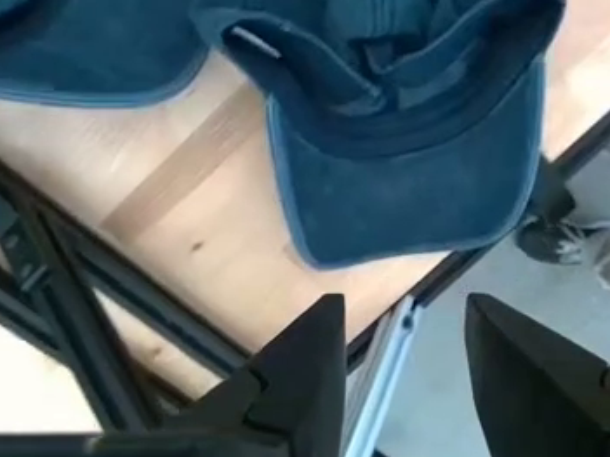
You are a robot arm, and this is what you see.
### Counting the carried cap near 105,49 and the blue hat near 383,14, how many lie further left in the image than the blue hat near 383,14: one or none?
One.

### If a hook dragged the carried cap near 105,49 horizontally until it reached the nearer side edge of the picture, would it move left or right?
Left.

